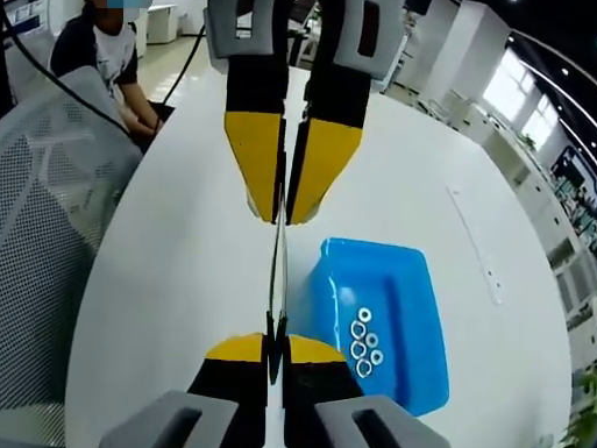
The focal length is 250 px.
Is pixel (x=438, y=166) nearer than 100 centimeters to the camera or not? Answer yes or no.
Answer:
yes
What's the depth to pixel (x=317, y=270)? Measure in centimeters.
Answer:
23.2 centimeters
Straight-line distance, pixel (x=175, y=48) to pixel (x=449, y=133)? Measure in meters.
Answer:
3.869 meters
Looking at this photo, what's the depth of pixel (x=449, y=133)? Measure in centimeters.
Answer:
78.8 centimeters
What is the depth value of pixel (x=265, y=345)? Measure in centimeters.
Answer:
9.4 centimeters
